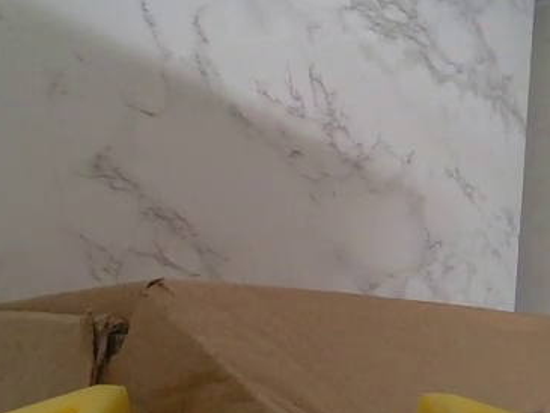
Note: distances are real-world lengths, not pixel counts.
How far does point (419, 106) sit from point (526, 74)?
0.949 feet

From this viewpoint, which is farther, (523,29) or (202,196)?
(523,29)

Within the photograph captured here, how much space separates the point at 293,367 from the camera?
115mm

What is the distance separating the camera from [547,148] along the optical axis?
2.532ft

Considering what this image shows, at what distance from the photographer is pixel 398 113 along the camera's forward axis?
492 millimetres

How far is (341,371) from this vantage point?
126 millimetres

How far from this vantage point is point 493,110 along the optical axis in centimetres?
64.4

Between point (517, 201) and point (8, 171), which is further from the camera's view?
point (517, 201)

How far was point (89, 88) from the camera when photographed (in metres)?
0.277

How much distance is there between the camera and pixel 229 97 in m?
0.345

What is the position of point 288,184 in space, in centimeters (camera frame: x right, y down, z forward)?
(0.9, -1.4, 38.2)

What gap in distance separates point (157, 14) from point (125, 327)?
235 millimetres

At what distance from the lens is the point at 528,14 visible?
74.0 centimetres

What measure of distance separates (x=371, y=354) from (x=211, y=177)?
0.685 feet

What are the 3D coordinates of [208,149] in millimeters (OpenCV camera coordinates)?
(-37, -31, 331)

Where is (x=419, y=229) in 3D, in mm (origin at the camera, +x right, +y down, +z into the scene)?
(125, 21, 513)

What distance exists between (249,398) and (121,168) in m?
0.211

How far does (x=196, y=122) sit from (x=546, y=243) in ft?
1.882

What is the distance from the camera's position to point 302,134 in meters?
0.394

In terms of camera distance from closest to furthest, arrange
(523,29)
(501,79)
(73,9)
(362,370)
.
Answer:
(362,370), (73,9), (501,79), (523,29)

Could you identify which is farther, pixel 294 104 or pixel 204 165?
pixel 294 104

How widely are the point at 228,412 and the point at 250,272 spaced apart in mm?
258

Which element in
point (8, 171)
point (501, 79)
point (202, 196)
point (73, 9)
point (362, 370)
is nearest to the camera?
point (362, 370)
